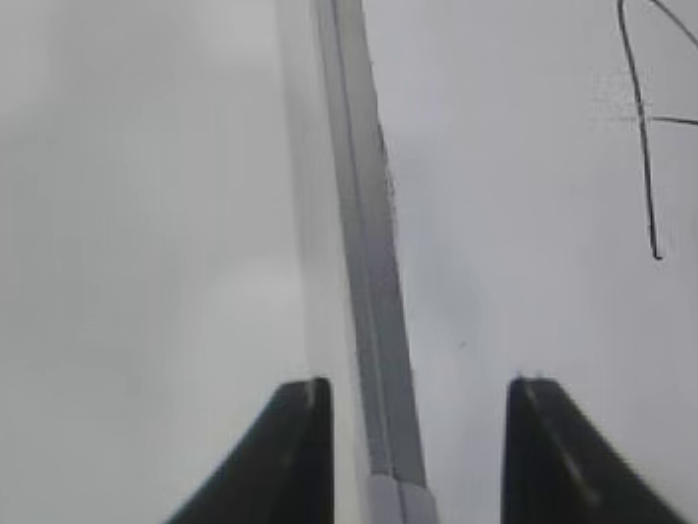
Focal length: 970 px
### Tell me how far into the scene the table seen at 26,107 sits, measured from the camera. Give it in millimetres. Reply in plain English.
The distance from the camera to the table seen at 26,107 is 356mm.

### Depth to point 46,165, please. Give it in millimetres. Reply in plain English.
The camera sees point 46,165 at a depth of 347mm.

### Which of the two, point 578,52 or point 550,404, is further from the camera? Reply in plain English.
Between point 578,52 and point 550,404, the greater distance from the camera belongs to point 578,52.

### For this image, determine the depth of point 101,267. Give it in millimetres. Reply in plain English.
Point 101,267 sits 332mm from the camera.

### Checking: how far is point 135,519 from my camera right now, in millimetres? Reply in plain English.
Relative to the camera, point 135,519 sits at a depth of 304mm.

